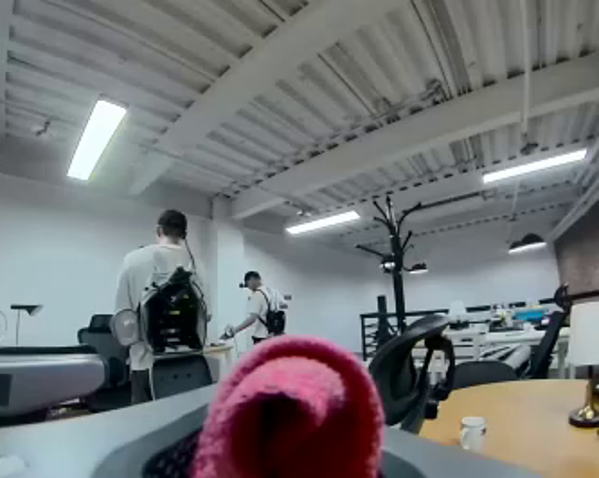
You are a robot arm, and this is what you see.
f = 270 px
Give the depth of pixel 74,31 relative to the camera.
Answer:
116.5 cm
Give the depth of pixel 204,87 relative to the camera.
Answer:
194.1 cm
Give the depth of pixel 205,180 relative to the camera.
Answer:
339.7 cm
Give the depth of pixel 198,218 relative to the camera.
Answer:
358.7 cm
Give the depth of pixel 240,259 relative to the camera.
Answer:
371.2 cm
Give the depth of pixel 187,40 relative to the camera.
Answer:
149.4 cm
